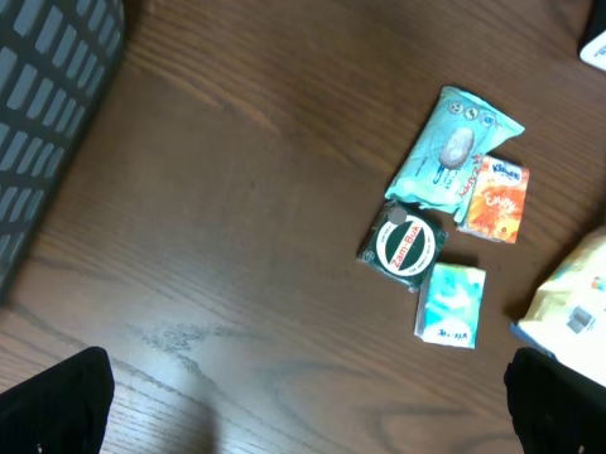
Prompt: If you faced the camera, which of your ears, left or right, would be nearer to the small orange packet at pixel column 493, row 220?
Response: Left.

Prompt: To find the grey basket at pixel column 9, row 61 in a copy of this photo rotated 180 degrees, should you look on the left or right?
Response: Right.

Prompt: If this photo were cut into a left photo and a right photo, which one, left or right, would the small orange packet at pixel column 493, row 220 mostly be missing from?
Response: Left.

